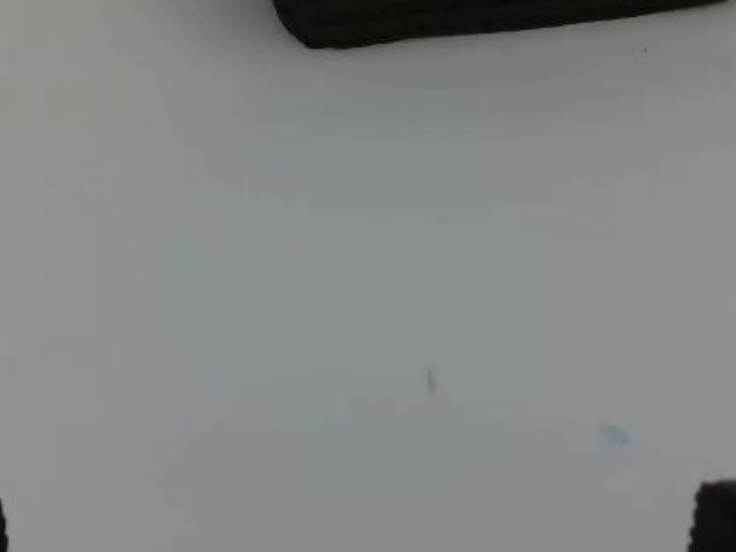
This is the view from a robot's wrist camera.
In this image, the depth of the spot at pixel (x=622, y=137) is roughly 0.47m.
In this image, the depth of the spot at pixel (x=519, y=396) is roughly 0.39m.
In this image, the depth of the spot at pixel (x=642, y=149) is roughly 0.46m.
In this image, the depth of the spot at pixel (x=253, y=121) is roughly 0.48m.
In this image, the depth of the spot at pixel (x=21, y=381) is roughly 0.39m.
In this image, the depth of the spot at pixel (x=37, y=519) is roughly 0.36m.
